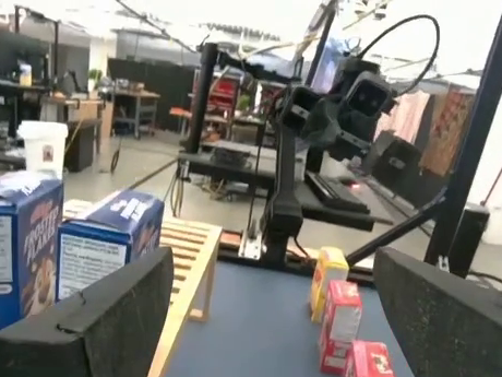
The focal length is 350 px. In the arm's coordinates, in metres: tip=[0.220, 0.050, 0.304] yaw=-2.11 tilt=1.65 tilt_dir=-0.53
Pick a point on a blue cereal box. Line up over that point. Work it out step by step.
Blue cereal box: pixel (1, 219)
Spot straight below the gripper: below the image
Offset right in the image ~ -0.143 m
Offset up in the image ~ 0.087 m
Image right, in the arm's axes = (cos(yaw), sin(yaw)) = (cos(-2.11), sin(-2.11)) = (-0.513, -0.858)
Image up, in the arm's axes = (-sin(yaw), cos(yaw)) = (0.858, -0.513)
Move = offset right * image right + offset up * image up = -0.143 * (-0.513, -0.858) + 0.087 * (0.858, -0.513) = (0.148, 0.078) m
Goal = tip + move = (0.220, 0.050) + (0.148, 0.078) = (0.368, 0.128) m
Length of the move = sqrt(0.148**2 + 0.078**2) = 0.167 m
Lined up before moving (within 0.02 m)? 0.167 >= 0.02, so no
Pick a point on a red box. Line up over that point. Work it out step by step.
Red box: pixel (341, 318)
Spot straight below the gripper: below the image
Offset right in the image ~ 0.162 m
Offset up in the image ~ 0.341 m
Image right, in the arm's axes = (cos(yaw), sin(yaw)) = (cos(-2.11), sin(-2.11)) = (-0.513, -0.858)
Image up, in the arm's axes = (-sin(yaw), cos(yaw)) = (0.858, -0.513)
Move = offset right * image right + offset up * image up = 0.162 * (-0.513, -0.858) + 0.341 * (0.858, -0.513) = (0.209, -0.314) m
Goal = tip + move = (0.220, 0.050) + (0.209, -0.314) = (0.429, -0.264) m
Length of the move = sqrt(0.209**2 + (-0.314)**2) = 0.377 m
Lined up before moving (within 0.02 m)? 0.377 >= 0.02, so no
